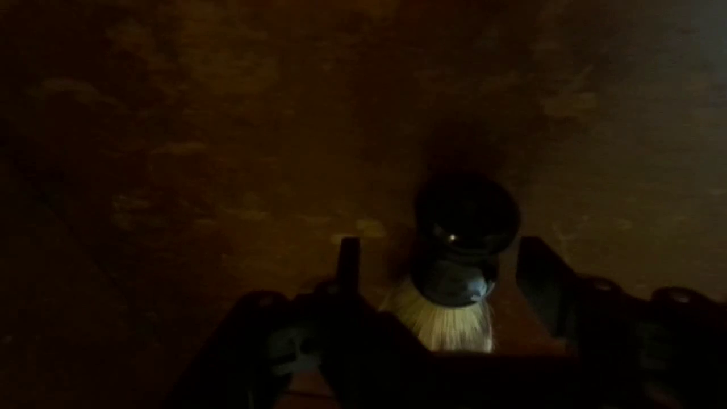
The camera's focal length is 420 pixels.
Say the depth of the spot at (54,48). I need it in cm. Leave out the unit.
14.2
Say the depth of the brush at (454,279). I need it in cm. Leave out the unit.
16.2
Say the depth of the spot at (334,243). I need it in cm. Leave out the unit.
20.9
